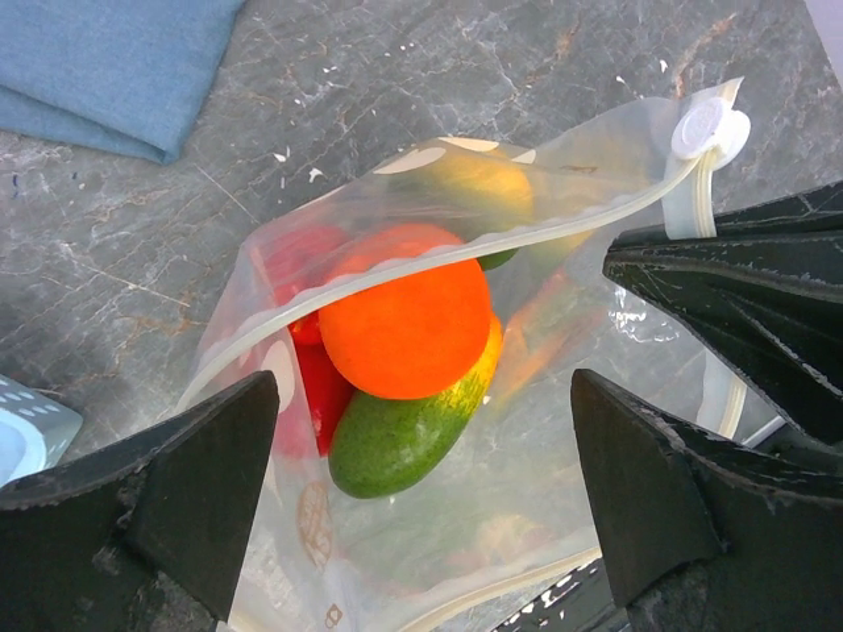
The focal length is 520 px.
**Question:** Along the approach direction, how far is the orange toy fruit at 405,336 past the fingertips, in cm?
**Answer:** approx. 5.0 cm

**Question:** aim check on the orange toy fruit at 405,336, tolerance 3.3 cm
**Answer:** nope

